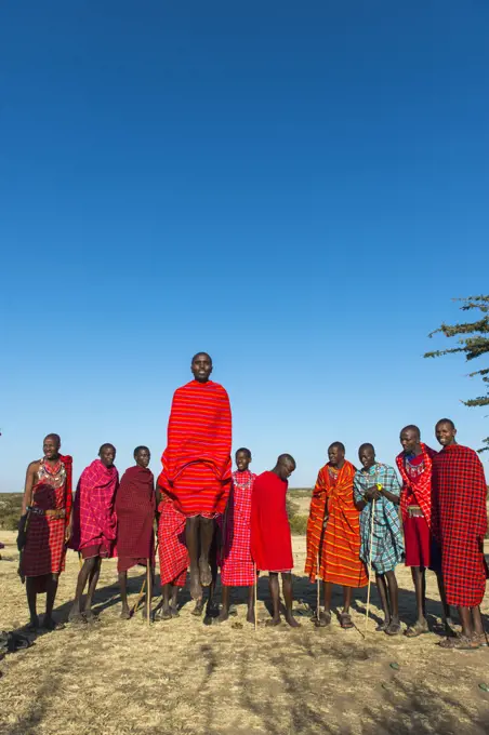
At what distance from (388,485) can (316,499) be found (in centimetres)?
135

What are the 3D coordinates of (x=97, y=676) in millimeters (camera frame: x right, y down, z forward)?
(-1484, 3126, 5934)

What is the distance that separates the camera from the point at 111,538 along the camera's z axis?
28.8 ft

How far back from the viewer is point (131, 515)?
29.1ft

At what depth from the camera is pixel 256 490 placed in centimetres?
844

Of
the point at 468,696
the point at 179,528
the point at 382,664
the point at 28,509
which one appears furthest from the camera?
the point at 179,528

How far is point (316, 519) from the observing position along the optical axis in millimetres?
8844

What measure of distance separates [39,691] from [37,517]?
9.24 feet

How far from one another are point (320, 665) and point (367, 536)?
7.41ft

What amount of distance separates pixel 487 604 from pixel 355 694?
5.25m

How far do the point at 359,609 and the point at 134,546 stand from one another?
384cm

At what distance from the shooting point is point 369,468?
26.8 feet

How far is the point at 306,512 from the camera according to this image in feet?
128

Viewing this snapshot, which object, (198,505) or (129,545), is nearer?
(198,505)

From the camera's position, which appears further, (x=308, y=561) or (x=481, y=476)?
(x=308, y=561)

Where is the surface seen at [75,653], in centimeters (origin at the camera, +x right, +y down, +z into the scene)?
(-196, 331, 678)

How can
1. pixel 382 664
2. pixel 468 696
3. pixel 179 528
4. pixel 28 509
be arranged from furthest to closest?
pixel 179 528
pixel 28 509
pixel 382 664
pixel 468 696

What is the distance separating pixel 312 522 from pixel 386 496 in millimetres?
1532

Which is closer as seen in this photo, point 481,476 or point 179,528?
point 481,476

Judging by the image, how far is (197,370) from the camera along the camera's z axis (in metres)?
7.05

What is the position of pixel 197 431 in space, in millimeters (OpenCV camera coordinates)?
(-563, 771, 7020)

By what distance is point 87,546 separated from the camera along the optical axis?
8.52 metres

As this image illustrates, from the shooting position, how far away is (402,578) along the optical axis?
12945 millimetres
